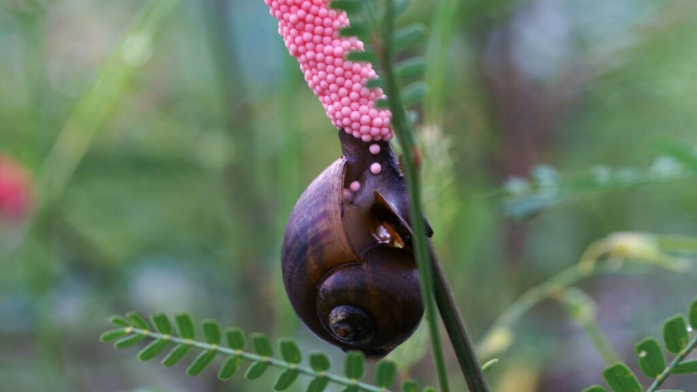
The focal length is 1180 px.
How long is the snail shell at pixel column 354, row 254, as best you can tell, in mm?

54

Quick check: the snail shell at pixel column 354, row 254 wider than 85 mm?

no

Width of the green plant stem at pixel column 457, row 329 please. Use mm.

4

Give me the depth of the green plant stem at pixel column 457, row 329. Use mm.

273

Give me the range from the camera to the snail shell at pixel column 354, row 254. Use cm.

29.5

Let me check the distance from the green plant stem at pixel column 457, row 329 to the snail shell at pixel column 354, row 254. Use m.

0.036

